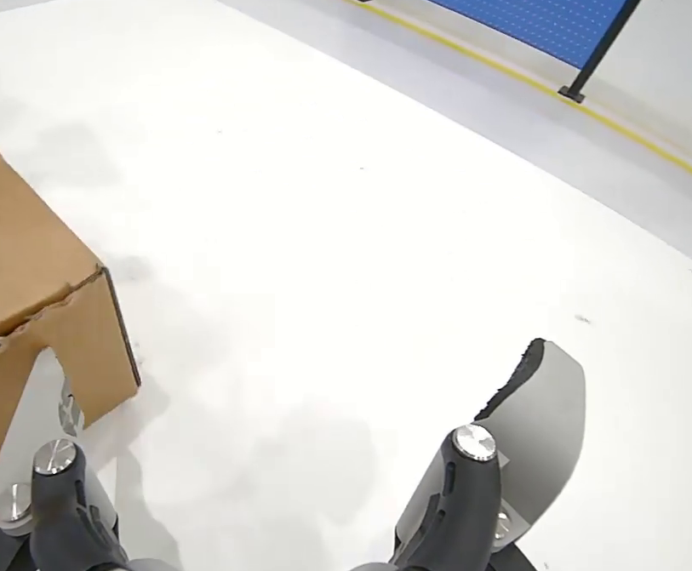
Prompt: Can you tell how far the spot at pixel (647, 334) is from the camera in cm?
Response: About 28.5 centimeters.

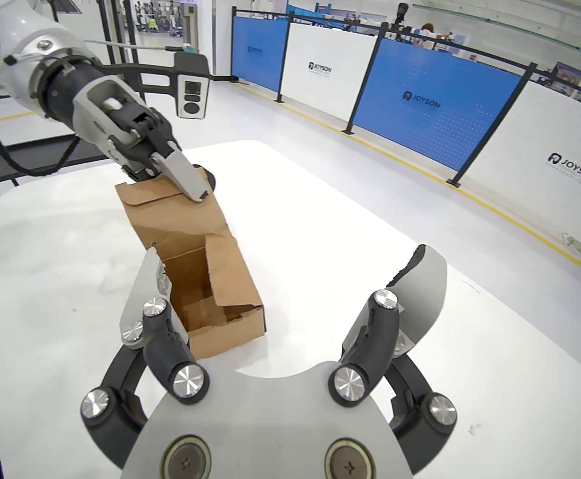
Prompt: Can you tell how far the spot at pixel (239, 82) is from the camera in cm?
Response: About 413.0 centimeters.

